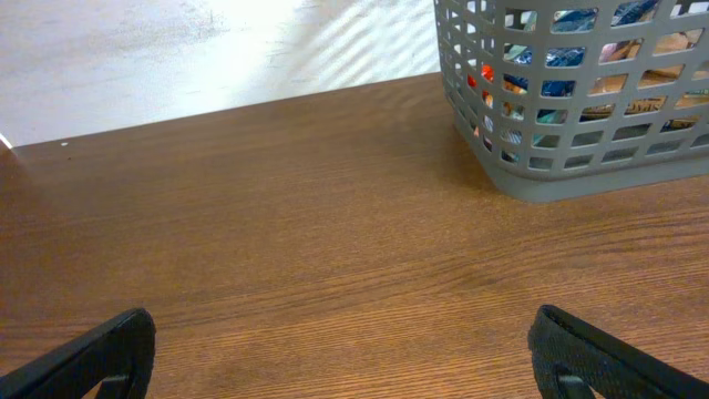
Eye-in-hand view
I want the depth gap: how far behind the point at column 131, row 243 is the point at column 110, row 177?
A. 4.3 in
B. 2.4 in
A
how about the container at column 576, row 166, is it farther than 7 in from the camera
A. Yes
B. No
A
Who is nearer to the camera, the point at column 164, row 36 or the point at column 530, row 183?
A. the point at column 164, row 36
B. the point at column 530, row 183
B
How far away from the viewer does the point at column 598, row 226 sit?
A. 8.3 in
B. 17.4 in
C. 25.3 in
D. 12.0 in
D
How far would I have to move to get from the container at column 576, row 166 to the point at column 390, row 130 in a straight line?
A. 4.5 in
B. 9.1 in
B
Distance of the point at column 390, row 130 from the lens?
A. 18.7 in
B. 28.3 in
A
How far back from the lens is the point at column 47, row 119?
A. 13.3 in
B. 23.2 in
B
